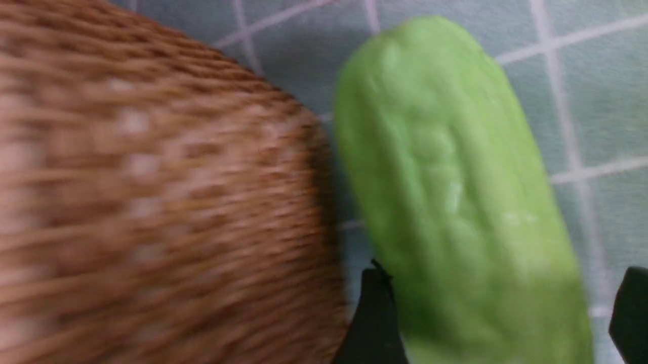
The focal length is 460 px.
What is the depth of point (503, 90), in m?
0.119
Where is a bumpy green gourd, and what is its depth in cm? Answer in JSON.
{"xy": [445, 192], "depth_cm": 10.6}
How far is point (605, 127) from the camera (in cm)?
14.0
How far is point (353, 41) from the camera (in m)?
0.168
